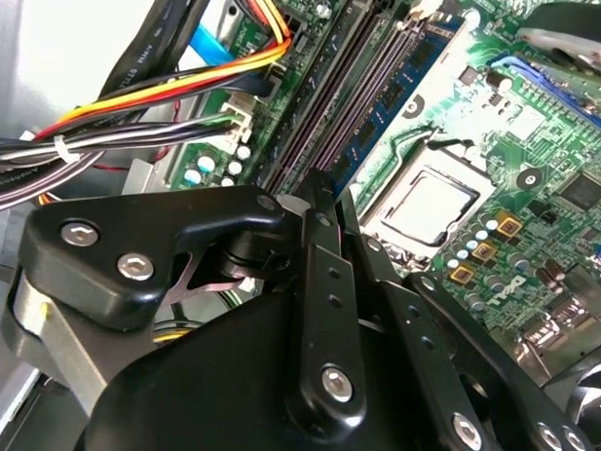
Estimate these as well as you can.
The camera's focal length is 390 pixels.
estimated depth of the point at [481, 359] (mm) ... 103
depth of the point at [548, 203] (mm) ... 200
the point at [334, 9] distance from viewpoint (mm) ... 144
dist the point at [334, 9] to the point at [346, 410] (mm) ... 138
measured depth of the point at [266, 100] (mm) ... 155
the point at [202, 311] distance from lens (mm) ... 251
proximity winner the point at [346, 410] vs the point at [591, 277] ... point at [346, 410]
